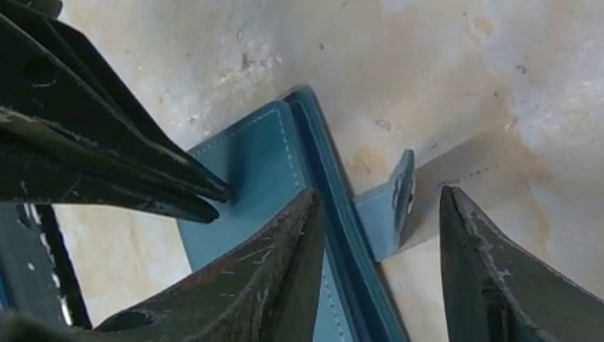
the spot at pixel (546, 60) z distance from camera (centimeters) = 15.1
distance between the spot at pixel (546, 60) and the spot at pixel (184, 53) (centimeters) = 15.2
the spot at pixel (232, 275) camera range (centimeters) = 9.5
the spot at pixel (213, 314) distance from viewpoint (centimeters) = 7.9
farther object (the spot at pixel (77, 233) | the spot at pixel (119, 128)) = spot at pixel (77, 233)
